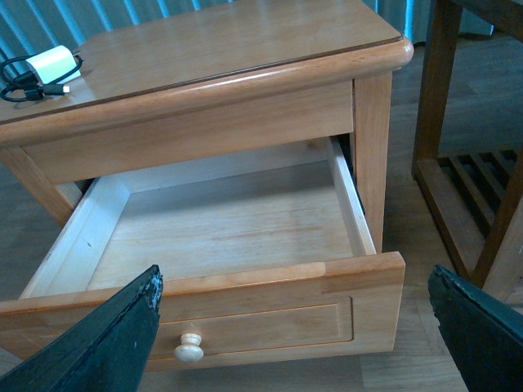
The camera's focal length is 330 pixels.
Give the distance from the end effector fingertips to the pulled-out drawer at 270,319. [cm] Round it. Spell it out. Eighteen centimetres
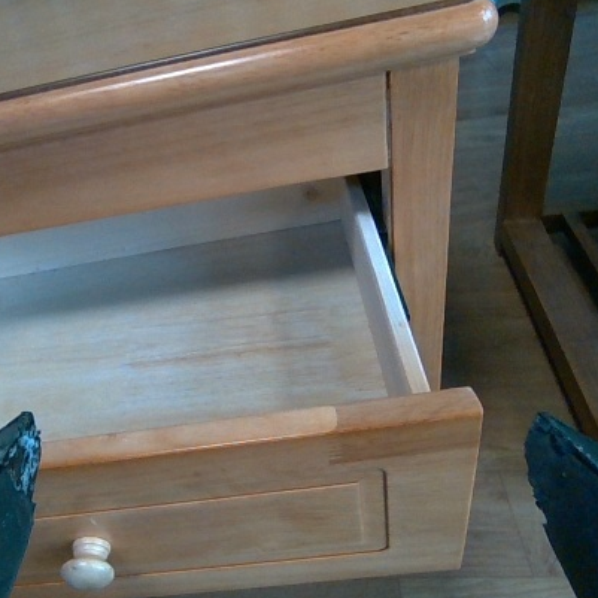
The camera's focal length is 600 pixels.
Give the distance from the end effector fingertips to the knob at 90,562. [cm] Round it. Spell it out. Twenty-one centimetres
